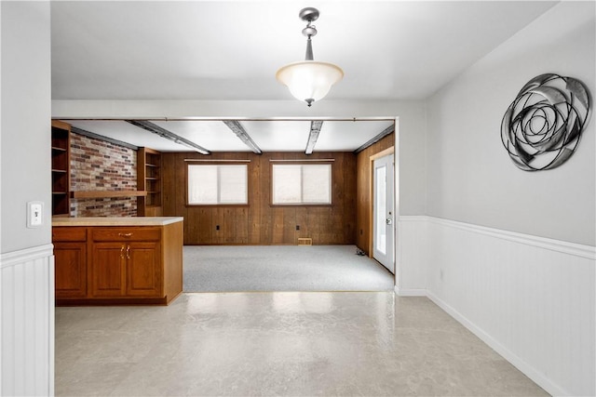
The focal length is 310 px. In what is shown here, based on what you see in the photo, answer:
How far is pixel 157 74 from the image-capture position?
9.89 feet

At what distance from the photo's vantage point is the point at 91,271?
11.5 ft

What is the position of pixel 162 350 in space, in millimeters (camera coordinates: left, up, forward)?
(1105, -1238, 2568)

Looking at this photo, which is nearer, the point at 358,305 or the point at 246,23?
the point at 246,23

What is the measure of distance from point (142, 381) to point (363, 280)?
10.8ft

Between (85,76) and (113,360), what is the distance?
2600 mm

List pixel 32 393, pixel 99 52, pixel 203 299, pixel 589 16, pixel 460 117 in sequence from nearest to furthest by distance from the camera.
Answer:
pixel 32 393, pixel 589 16, pixel 99 52, pixel 460 117, pixel 203 299

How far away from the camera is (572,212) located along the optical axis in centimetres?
186

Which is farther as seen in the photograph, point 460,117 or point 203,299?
point 203,299

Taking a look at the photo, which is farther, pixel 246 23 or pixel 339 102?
pixel 339 102

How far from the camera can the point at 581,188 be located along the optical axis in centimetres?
180

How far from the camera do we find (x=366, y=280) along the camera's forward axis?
4715 mm

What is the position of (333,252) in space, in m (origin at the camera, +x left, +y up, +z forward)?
(-0.79, -1.19, 6.96)

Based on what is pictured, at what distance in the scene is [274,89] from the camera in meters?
3.44

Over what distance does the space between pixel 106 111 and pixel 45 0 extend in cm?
246

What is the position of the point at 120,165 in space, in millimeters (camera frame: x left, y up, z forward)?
(3627, 685, 6438)

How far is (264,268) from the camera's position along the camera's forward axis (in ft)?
18.1

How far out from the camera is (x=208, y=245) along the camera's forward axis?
309 inches

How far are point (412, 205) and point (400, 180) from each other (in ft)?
1.10

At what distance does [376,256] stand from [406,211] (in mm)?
2503

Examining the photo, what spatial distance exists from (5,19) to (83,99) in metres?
2.77

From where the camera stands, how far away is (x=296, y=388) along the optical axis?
81.1 inches

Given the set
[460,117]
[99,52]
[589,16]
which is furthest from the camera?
[460,117]
